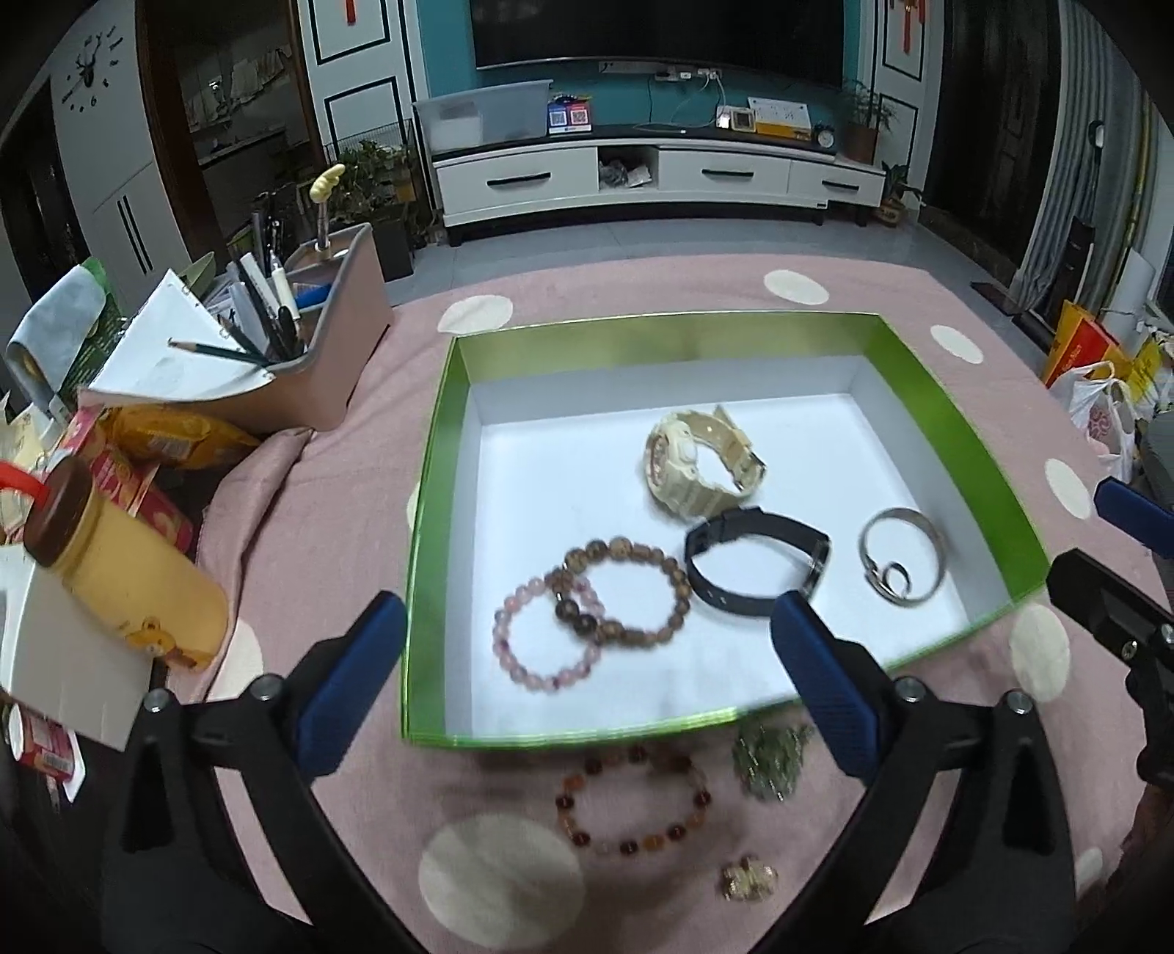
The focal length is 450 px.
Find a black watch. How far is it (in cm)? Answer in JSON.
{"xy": [743, 521], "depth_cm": 22.0}
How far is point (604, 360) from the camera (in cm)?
26.2
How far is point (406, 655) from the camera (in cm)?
12.6
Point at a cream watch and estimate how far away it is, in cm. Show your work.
Location: (674, 478)
Endpoints: (661, 421), (735, 506)
Size in pixels = √((735 − 661)² + (506 − 421)²) = 113 px
Actual size ≈ 5.8 cm
Distance = focal length × actual size / size in pixels = 450 × 5.8 / 113 = 23.1 cm
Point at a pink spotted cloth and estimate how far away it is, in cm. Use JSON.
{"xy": [307, 525], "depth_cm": 24.9}
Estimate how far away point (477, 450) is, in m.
0.269
